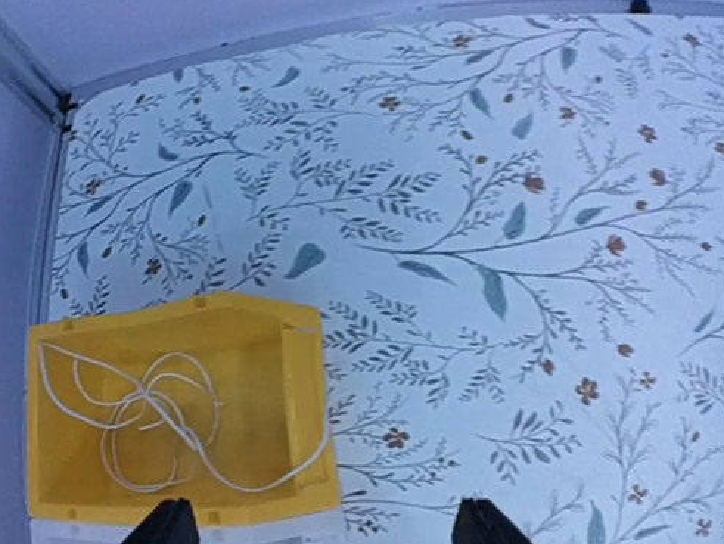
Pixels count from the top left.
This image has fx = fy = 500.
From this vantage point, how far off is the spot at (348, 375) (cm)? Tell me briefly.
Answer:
That's 31.7 centimetres.
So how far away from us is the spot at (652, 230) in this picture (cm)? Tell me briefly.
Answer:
Roughly 32.8 centimetres.
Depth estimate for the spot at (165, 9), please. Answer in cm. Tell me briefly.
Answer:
Roughly 38.4 centimetres.
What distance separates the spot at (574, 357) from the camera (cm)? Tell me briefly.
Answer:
Roughly 30.7 centimetres from the viewpoint.
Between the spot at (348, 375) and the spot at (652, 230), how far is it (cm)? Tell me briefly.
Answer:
Straight line: 24.2 centimetres.
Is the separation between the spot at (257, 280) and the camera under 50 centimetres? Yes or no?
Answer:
Yes.
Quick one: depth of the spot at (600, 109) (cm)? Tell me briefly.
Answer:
The spot at (600, 109) sits about 36.3 centimetres away.
